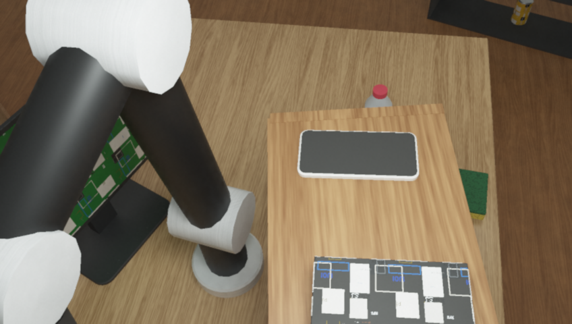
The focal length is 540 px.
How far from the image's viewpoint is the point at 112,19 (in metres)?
0.47

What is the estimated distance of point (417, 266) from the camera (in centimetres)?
54.5

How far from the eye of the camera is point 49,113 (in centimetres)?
48.1

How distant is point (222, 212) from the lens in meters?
0.84

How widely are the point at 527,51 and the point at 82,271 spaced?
6.777 ft

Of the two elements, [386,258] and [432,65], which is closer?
[386,258]

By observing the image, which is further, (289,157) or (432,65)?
(432,65)

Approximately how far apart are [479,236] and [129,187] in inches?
28.95

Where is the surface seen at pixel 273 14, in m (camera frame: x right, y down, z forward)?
(-0.060, -0.708, 2.610)

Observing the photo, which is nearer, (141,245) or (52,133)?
(52,133)

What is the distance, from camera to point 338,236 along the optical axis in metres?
0.61

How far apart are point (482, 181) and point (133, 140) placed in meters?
0.71

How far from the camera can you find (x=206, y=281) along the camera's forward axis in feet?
3.32

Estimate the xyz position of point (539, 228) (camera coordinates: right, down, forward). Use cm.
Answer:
(87.1, 22.8, 186.3)

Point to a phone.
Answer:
[358, 155]

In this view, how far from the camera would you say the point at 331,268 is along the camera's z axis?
54.9cm

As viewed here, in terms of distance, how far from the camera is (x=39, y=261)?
488 millimetres

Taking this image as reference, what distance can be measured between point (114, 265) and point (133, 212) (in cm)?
12.1
